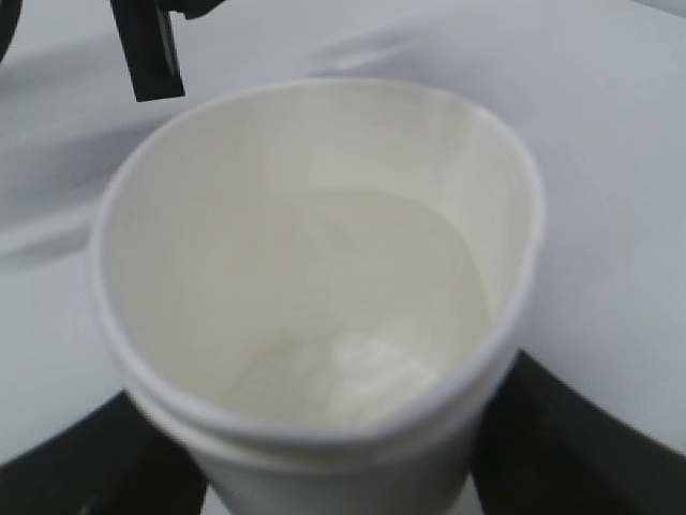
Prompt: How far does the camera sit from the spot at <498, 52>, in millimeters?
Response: 334 millimeters

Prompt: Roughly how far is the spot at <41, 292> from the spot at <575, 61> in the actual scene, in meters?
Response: 0.307 meters

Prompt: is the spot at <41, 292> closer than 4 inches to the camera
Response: No

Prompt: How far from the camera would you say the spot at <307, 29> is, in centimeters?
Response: 38.4 centimeters

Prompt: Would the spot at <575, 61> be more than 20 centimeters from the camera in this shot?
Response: Yes

